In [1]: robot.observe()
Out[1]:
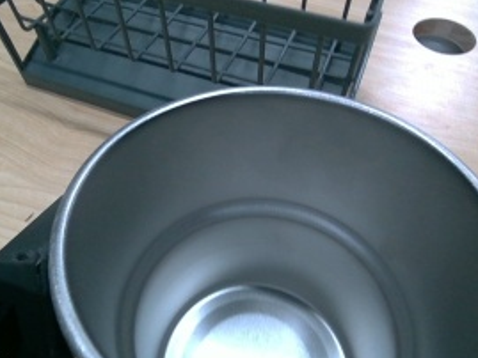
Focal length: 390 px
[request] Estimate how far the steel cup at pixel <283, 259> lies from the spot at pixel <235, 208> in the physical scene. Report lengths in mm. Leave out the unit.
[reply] 23
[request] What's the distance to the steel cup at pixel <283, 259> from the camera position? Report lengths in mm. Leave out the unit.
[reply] 113
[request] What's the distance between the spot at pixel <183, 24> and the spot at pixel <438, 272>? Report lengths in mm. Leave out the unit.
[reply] 263
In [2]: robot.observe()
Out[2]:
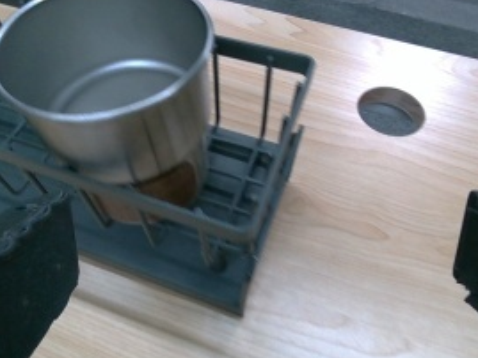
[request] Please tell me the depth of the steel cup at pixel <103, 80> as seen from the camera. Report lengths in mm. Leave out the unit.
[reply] 182
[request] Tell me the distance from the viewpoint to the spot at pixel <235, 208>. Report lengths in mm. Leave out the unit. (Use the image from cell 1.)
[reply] 104
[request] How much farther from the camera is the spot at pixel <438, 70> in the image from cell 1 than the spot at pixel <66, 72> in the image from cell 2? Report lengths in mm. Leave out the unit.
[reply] 121
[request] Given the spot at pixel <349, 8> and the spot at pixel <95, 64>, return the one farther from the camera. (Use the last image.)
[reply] spot at pixel <349, 8>
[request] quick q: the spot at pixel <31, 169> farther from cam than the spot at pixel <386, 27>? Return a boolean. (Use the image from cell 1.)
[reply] False
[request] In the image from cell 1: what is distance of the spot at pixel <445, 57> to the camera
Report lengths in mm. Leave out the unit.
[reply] 305
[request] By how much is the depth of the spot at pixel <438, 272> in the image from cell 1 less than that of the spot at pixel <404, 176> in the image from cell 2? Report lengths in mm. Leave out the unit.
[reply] 179
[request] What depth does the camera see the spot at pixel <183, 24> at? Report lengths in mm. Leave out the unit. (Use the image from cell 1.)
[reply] 290
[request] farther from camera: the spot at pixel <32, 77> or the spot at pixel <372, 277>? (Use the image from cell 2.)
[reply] spot at pixel <372, 277>
